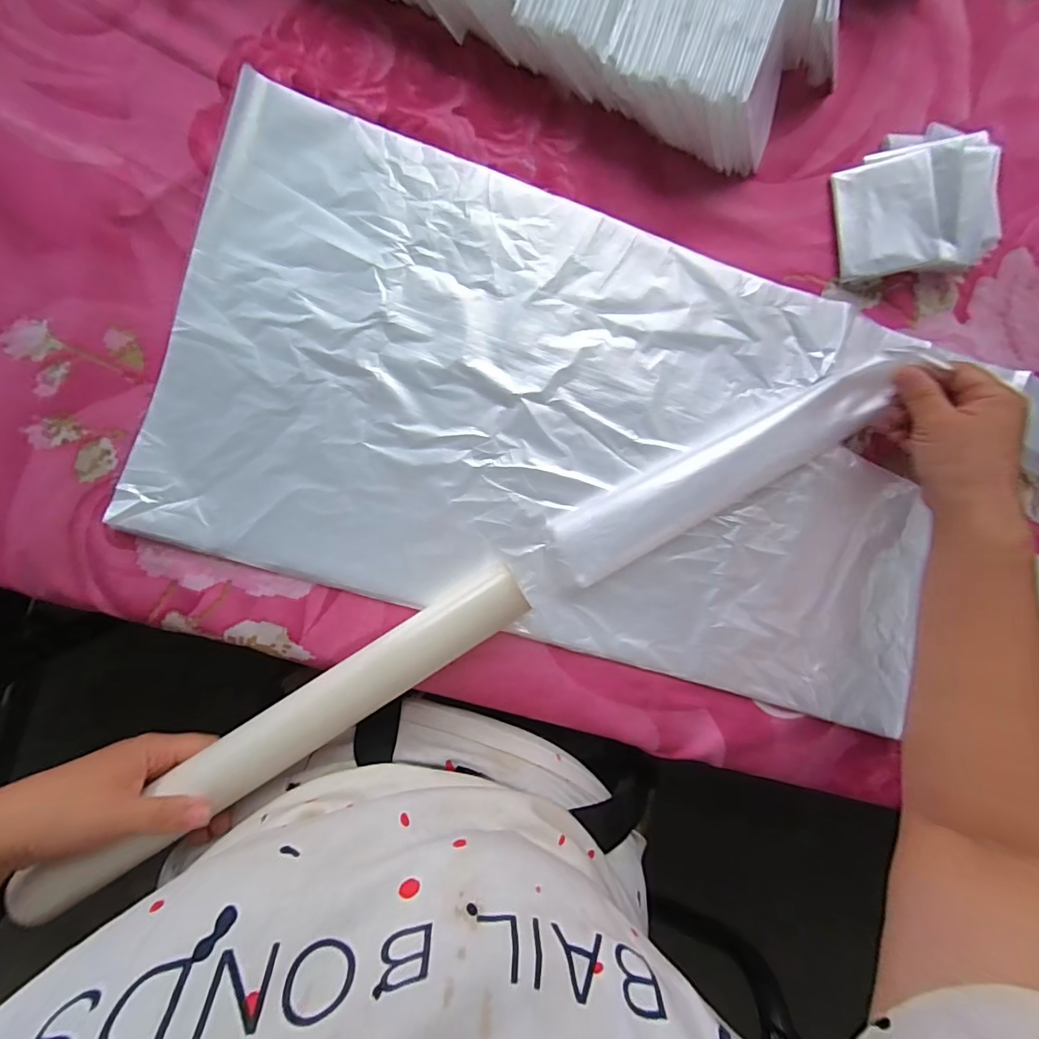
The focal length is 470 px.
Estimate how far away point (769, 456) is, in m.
0.325
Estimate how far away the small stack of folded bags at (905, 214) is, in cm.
35.3
